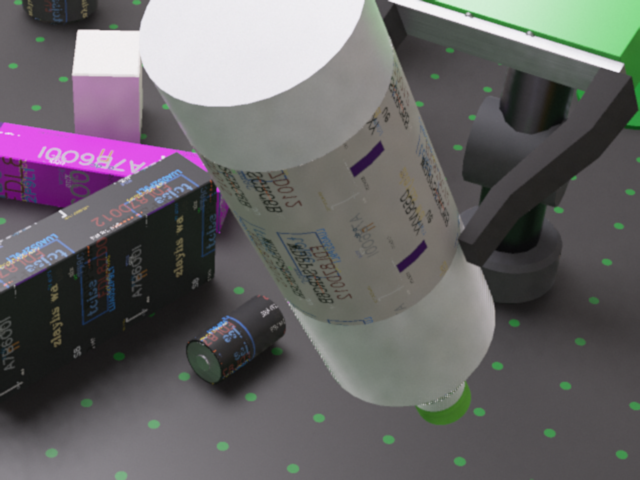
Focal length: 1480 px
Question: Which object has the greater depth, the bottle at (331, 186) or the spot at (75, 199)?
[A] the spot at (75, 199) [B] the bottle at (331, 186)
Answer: [A]

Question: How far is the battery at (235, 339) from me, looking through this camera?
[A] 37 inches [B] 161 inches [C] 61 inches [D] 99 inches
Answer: [A]

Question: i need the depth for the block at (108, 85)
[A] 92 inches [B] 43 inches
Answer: [B]

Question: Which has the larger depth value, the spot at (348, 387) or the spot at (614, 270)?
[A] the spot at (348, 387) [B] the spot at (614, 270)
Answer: [B]

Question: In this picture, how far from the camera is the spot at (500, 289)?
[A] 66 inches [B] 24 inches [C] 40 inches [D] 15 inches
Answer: [C]

